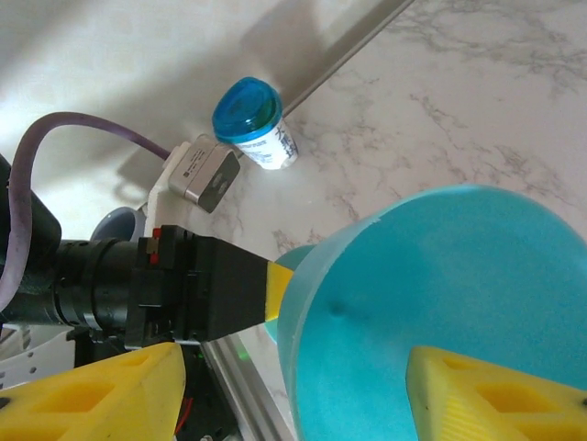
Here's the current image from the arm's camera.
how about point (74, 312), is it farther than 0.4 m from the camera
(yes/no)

no

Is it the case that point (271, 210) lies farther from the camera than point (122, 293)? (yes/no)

yes

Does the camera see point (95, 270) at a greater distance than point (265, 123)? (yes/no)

no

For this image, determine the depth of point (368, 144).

0.485 m

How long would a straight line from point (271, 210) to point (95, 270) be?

0.307 m

